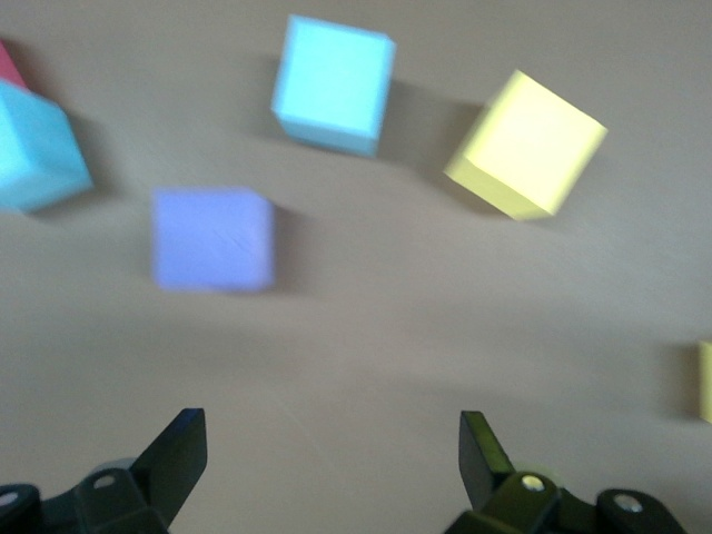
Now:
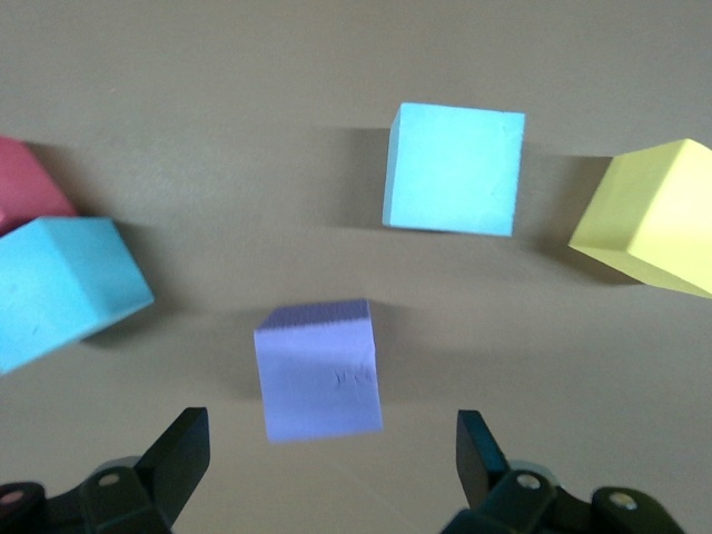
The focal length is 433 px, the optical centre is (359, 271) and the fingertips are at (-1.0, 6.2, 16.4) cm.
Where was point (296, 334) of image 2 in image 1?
[192, 200]
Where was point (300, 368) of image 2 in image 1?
[193, 229]
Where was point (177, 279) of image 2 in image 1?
[114, 168]
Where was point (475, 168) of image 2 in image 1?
[349, 78]
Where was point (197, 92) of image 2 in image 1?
[148, 13]
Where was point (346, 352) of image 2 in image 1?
[232, 220]
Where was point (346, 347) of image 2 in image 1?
[233, 216]
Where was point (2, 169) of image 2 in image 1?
out of view
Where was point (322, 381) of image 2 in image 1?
[209, 243]
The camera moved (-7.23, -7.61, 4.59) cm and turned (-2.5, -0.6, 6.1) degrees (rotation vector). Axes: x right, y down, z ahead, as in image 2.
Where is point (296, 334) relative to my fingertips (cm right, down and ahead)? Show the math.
Match in image 1: (192, 200)
Lens distortion: small
With the camera's turn undone = (192, 200) rotated by (2.5, 0.6, -6.1) degrees = (188, 199)
Parallax in y = 199 - 334 = -135 px
Pixels from centre = 199 - 271 = -72 px
Depth = (focal length × move down - pixels from centre × move ahead) / parallax = (433 × (-7.61) - (-72) × 4.59) / (-135) = (-3295.13 - (-330.48)) / (-135) = -2964.65 / (-135) = 22.0 cm
Right of the camera = (x - centre x) × depth / focal length = (296 - 359) × 22.0 / 433 = -3.2 cm
Down from the camera = (y - centre y) × depth / focal length = (334 - 271) × 22.0 / 433 = 3.2 cm
From the fingertips = (right, down, depth) - fingertips = (-3.2, 3.2, 22.0) - (-1.0, 6.2, 16.4) = (-2.2, -3.0, 5.6) cm
Would the fingertips close on that exact spot? no
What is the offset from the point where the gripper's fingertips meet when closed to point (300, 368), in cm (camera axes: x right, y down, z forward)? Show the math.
Match in image 1: (193, 229)
Lens distortion: small
With the camera's turn undone = (193, 229) rotated by (2.5, 0.6, -6.1) degrees = (193, 228)
Parallax in y = 228 - 368 = -140 px
Pixels from centre = 228 - 271 = -43 px
Depth = (focal length × move down - pixels from centre × move ahead) / parallax = (433 × (-7.61) - (-43) × 4.59) / (-140) = (-3295.13 - (-197.37)) / (-140) = -3097.76 / (-140) = 22.1 cm
Right of the camera = (x - centre x) × depth / focal length = (300 - 359) × 22.1 / 433 = -3.0 cm
Down from the camera = (y - centre y) × depth / focal length = (368 - 271) × 22.1 / 433 = 5.0 cm
From the fingertips = (right, down, depth) - fingertips = (-3.0, 5.0, 22.1) - (-1.0, 6.2, 16.4) = (-2.0, -1.2, 5.7) cm
Would the fingertips close on that exact spot? no
